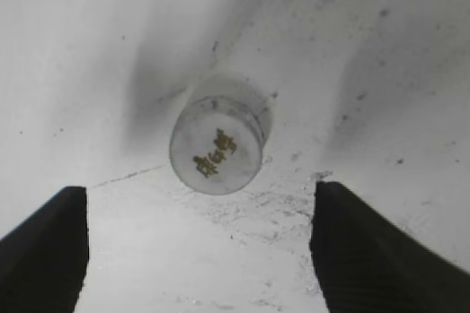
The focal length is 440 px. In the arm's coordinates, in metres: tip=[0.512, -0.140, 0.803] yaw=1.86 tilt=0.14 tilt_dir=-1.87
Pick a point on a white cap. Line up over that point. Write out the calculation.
White cap: pixel (217, 145)
Going straight down, the gripper lands at: (209, 179)
Offset right in the picture ~ 0.003 m
Offset up in the picture ~ 0.013 m
Picture right, in the arm's axes = (cos(yaw), sin(yaw)) = (cos(1.86), sin(1.86)) = (-0.285, 0.958)
Picture up, in the arm's axes = (-sin(yaw), cos(yaw)) = (-0.958, -0.285)
Move = offset right * picture right + offset up * picture up = 0.003 * (-0.285, 0.958) + 0.013 * (-0.958, -0.285) = (-0.013, -0.001) m
New position = tip + move = (0.512, -0.140) + (-0.013, -0.001) = (0.499, -0.141) m
Length of the move = sqrt((-0.013)**2 + (-0.001)**2) = 0.013 m
Lined up before the move (within 0.02 m)? 0.013 < 0.02, so yes
